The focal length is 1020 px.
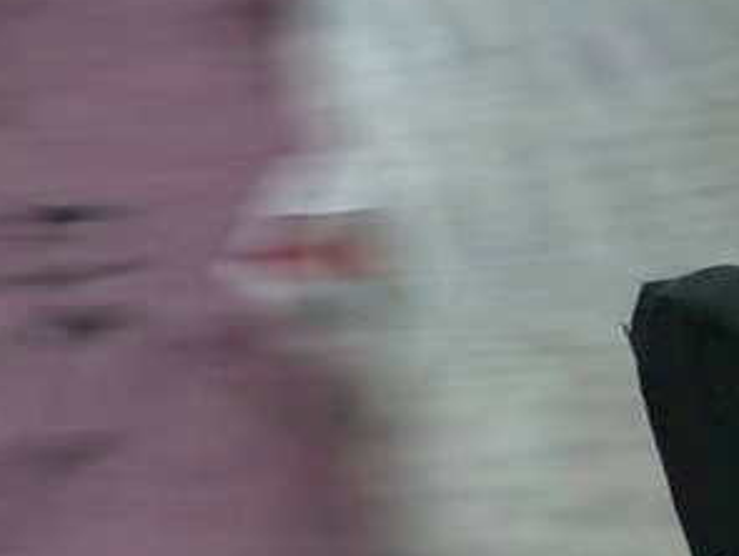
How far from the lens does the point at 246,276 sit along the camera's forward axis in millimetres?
291

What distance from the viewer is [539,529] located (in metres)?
0.240

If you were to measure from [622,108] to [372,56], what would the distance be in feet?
0.374

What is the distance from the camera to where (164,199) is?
0.322m

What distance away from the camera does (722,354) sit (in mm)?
91

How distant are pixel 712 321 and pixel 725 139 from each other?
0.920 ft

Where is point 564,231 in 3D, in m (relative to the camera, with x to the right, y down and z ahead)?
(0.060, -0.014, 0.325)

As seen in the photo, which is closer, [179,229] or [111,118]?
[179,229]

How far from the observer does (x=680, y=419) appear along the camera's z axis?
10.0cm

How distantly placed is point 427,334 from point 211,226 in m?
0.072

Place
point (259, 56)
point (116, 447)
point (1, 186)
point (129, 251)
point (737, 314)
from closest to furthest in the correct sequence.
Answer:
point (737, 314) → point (116, 447) → point (129, 251) → point (1, 186) → point (259, 56)

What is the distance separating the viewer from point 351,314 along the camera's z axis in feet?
0.995

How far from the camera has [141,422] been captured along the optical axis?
25.7 centimetres

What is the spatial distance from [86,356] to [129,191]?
0.266 ft

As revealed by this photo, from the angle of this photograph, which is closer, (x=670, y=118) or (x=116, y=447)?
(x=116, y=447)

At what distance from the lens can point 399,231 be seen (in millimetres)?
335

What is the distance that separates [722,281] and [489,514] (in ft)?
0.512

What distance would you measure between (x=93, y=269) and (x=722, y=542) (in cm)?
23.2

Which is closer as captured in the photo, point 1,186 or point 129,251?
point 129,251

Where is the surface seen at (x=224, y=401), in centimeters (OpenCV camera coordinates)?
(-3.9, 3.3, 26.8)

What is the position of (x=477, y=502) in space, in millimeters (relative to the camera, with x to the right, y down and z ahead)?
(25, 54, 248)

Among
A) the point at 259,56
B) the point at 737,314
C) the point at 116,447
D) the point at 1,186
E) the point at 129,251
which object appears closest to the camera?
the point at 737,314

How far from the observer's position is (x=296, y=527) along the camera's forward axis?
0.797ft
